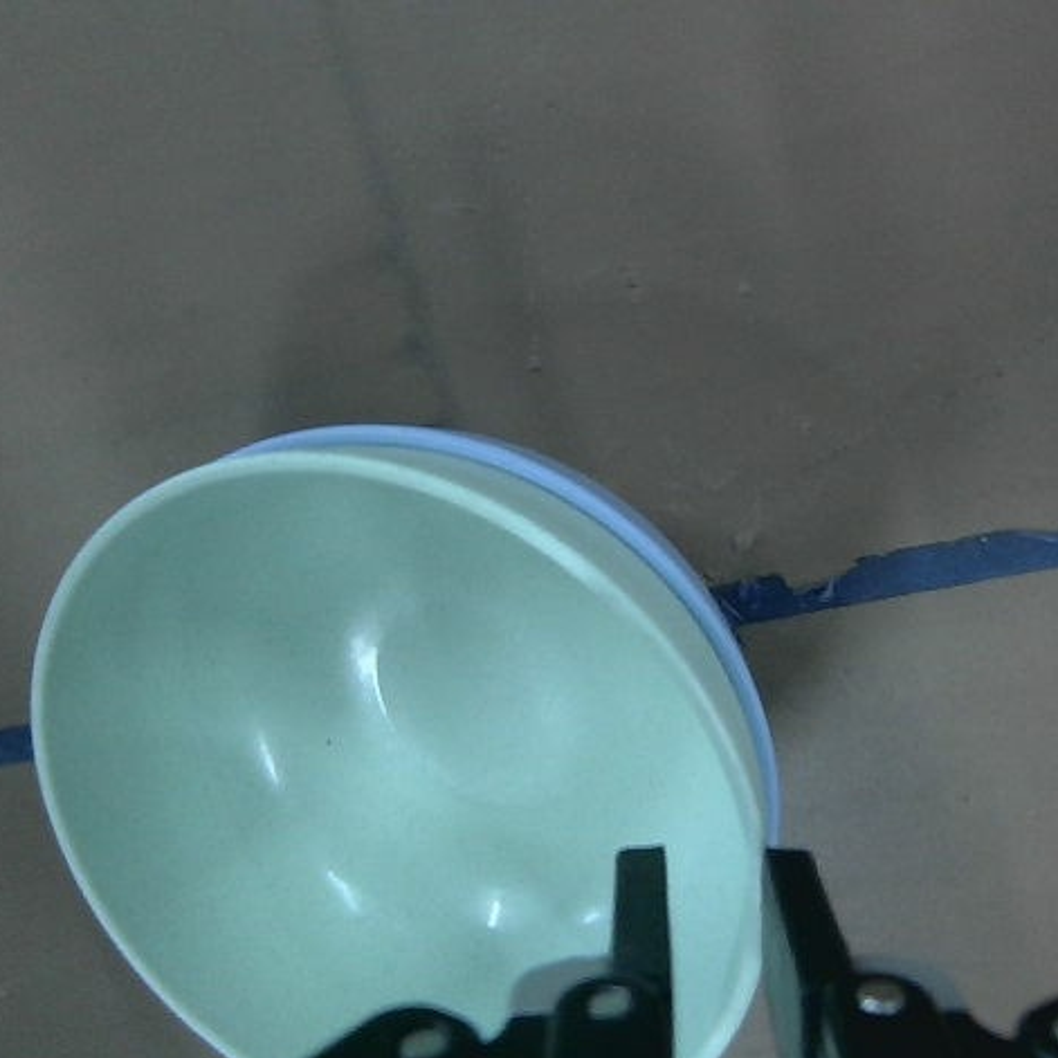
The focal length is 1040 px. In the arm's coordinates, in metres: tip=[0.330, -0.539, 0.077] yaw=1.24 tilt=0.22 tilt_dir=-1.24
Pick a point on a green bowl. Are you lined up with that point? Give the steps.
Green bowl: at (369, 697)
Spot straight below the gripper: (736, 799)
Error right in the image ≈ -0.083 m
Error up in the image ≈ 0.008 m
Image right, in the arm's axes = (cos(yaw), sin(yaw)) = (cos(1.24), sin(1.24)) = (0.325, 0.946)
Image up, in the arm's axes = (-sin(yaw), cos(yaw)) = (-0.946, 0.325)
Move = error right × image right + error up × image up = -0.083 × (0.325, 0.946) + 0.008 × (-0.946, 0.325) = (-0.035, -0.076) m
New position = tip + move = (0.330, -0.539) + (-0.035, -0.076) = (0.295, -0.615) m
Distance to move = √((-0.035)² + (-0.076)²) = 0.084 m
Lined up (within 0.02 m)? 0.084 ≥ 0.02, so no
